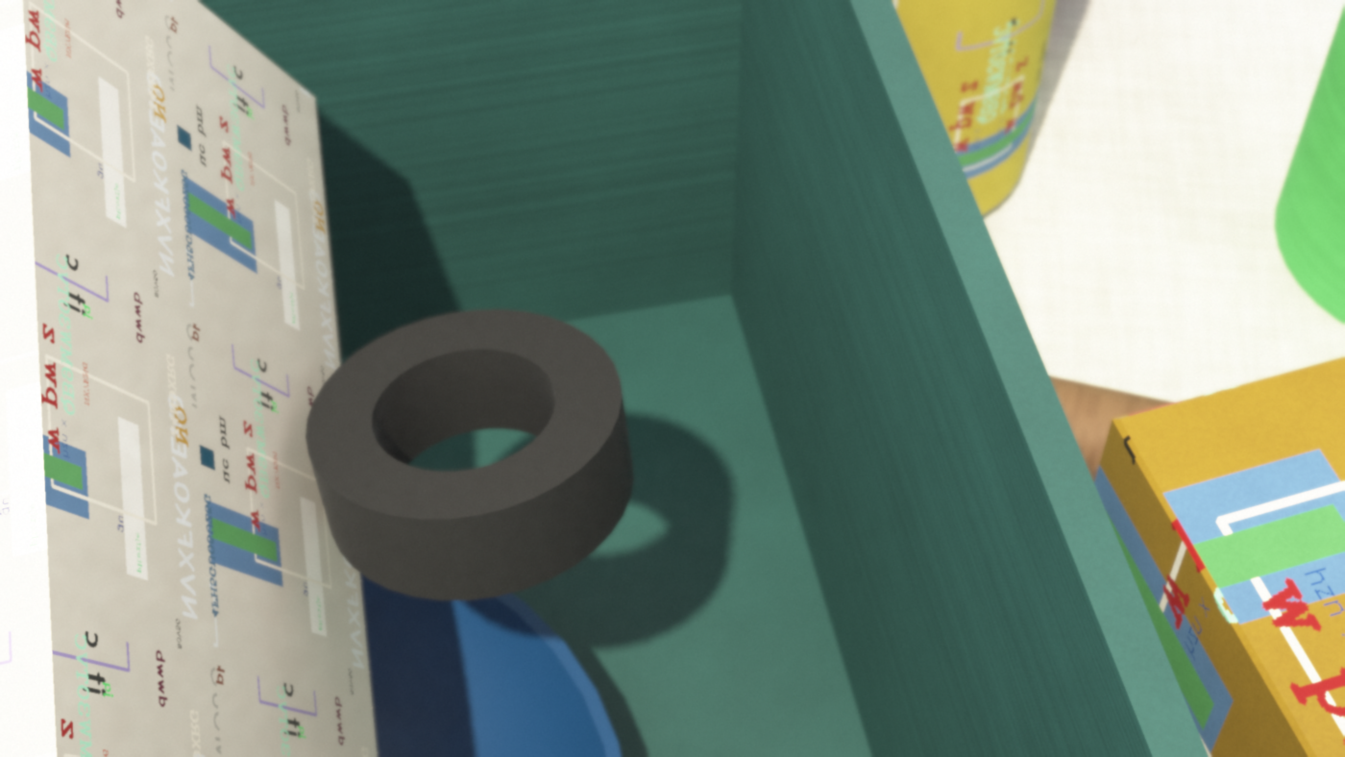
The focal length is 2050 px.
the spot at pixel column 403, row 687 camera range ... 45.6 cm
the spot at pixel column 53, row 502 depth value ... 28.3 cm
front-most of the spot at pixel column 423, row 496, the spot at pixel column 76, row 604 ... the spot at pixel column 76, row 604
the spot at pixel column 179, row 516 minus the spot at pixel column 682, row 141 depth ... -18.0 cm
